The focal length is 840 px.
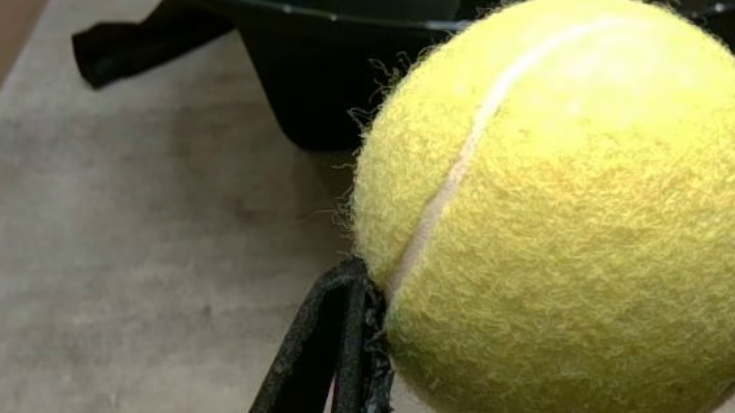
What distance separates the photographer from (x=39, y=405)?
93.8 cm

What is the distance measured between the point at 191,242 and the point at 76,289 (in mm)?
143

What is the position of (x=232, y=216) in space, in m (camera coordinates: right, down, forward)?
(-0.168, 0.013, 1.135)

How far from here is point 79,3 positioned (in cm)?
162.8

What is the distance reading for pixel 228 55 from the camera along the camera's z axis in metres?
1.42

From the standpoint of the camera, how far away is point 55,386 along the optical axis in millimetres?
955

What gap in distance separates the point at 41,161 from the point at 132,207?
0.602ft

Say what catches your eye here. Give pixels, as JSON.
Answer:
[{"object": "yellow-green tennis ball", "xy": [576, 220]}]

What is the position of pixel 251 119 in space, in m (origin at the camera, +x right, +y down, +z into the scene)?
(-0.160, -0.124, 1.288)

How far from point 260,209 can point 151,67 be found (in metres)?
0.41

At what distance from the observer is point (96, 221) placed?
115.8 cm

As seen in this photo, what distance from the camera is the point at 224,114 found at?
1.31 meters

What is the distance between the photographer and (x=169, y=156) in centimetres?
124.5

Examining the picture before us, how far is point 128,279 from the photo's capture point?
1.07m

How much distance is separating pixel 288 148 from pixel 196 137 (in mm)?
137
